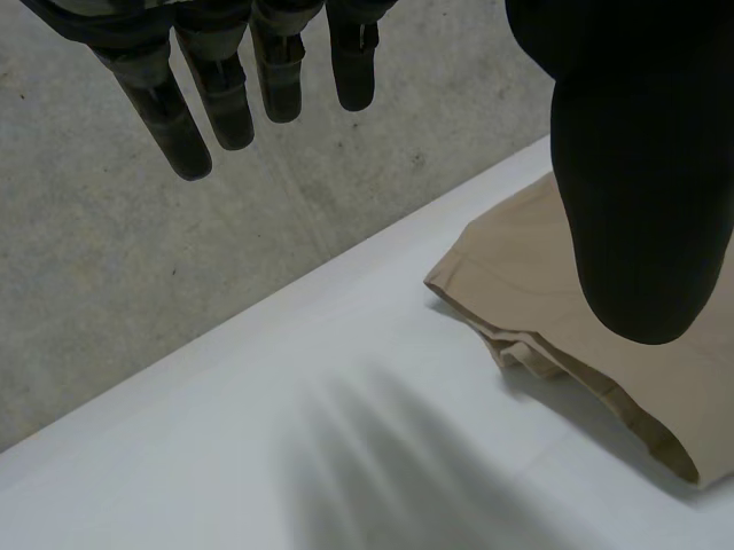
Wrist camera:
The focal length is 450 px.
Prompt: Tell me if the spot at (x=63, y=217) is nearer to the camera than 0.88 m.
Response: Yes.

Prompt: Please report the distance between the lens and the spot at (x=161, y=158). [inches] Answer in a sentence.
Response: In camera coordinates, the spot at (x=161, y=158) has a depth of 24.2 in.

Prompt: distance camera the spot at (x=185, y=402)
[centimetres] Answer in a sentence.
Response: In camera coordinates, the spot at (x=185, y=402) has a depth of 44.6 cm.

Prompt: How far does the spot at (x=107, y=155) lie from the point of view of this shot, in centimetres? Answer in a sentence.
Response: The camera sees the spot at (x=107, y=155) at a depth of 59.0 cm.

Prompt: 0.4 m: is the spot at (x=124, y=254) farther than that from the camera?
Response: Yes.

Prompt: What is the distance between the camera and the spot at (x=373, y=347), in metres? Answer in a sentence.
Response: Relative to the camera, the spot at (x=373, y=347) sits at a depth of 0.401 m.

